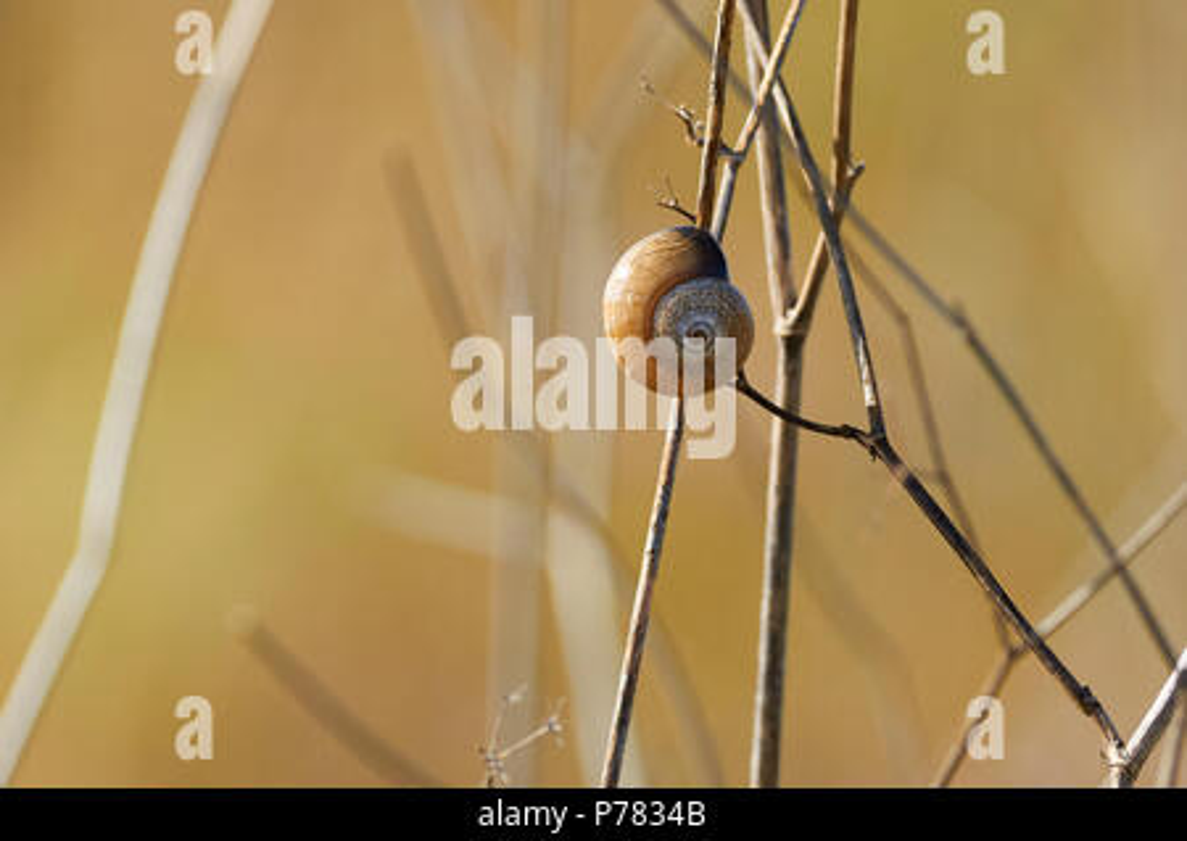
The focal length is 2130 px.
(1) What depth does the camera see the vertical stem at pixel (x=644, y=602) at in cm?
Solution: 19.5 centimetres
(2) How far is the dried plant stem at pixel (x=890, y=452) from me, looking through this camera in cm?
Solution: 18.8 centimetres
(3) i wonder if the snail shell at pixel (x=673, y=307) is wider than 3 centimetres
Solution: No
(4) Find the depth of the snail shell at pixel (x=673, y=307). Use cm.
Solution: 19.3 centimetres
